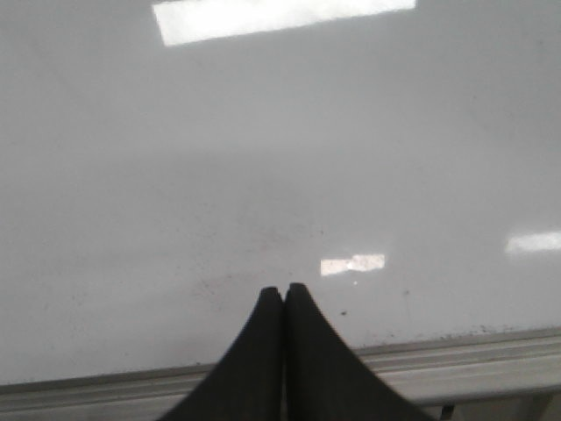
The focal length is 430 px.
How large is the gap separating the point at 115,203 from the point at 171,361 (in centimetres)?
6.4

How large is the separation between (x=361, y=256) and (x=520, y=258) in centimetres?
5.7

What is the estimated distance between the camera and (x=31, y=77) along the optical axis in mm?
168

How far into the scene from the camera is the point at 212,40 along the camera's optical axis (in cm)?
16.5

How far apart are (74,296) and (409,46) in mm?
160

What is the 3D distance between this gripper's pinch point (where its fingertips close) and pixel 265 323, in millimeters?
27

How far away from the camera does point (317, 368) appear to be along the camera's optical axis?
7.5 centimetres

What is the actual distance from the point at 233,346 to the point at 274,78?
0.362ft

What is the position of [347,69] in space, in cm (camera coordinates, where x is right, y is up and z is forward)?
(2.4, 5.0, 16.3)

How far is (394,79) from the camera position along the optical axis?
0.16 metres

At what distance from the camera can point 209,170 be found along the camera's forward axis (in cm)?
16.5

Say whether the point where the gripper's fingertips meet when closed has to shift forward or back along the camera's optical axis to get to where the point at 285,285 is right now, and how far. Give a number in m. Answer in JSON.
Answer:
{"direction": "forward", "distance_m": 0.046}

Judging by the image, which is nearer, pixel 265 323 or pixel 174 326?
pixel 265 323

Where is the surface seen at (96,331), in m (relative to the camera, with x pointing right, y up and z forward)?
(-0.072, -0.050, 0.166)

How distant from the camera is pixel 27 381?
16.2cm

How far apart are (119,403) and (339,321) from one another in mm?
84

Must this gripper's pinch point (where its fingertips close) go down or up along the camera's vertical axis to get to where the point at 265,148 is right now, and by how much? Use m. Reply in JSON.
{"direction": "up", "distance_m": 0.052}

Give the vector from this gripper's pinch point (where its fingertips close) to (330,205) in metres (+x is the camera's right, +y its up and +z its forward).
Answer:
(0.017, 0.030, 0.045)

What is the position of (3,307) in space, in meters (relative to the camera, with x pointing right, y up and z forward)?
(-0.110, -0.041, 0.169)

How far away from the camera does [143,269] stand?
6.54 inches

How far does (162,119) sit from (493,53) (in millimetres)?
126

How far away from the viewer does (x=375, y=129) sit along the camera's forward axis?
162mm

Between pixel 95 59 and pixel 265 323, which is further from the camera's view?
pixel 95 59

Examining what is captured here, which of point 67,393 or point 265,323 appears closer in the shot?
point 265,323

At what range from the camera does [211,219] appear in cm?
16.5
